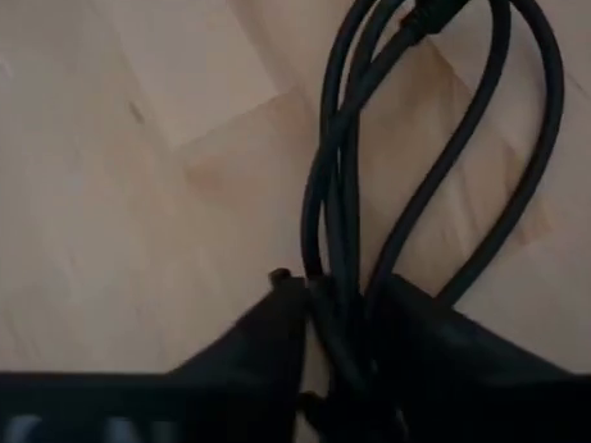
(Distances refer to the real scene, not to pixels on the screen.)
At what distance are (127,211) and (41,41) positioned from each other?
0.081 metres

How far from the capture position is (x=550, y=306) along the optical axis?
0.363 ft

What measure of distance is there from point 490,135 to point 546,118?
0.015m

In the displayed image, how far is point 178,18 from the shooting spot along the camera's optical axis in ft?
0.509

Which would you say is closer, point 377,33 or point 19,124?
point 377,33

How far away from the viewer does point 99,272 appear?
0.129m

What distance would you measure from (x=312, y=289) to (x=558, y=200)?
0.078m

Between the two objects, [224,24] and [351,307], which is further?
[224,24]

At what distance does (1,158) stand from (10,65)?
3.8 cm

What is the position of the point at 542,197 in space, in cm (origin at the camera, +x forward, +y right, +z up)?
(11.8, 7.3, 0.7)

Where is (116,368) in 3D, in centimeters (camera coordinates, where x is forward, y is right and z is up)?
(12.0, -5.1, -4.2)

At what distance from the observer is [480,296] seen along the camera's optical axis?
11.2 centimetres

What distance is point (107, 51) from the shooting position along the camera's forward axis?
0.506ft

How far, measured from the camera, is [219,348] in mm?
67

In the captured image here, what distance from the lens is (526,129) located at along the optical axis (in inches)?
4.80

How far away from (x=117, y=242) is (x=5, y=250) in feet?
0.122

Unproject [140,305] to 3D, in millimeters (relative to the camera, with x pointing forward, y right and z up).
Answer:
(125, -46, -25)

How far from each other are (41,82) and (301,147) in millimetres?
100

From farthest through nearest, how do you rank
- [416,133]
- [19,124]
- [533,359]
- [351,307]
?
[19,124] > [416,133] > [351,307] > [533,359]

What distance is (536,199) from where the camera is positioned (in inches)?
4.65

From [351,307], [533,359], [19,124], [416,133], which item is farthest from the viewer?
[19,124]

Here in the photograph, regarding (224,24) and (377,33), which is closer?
(377,33)

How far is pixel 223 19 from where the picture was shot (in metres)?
0.153
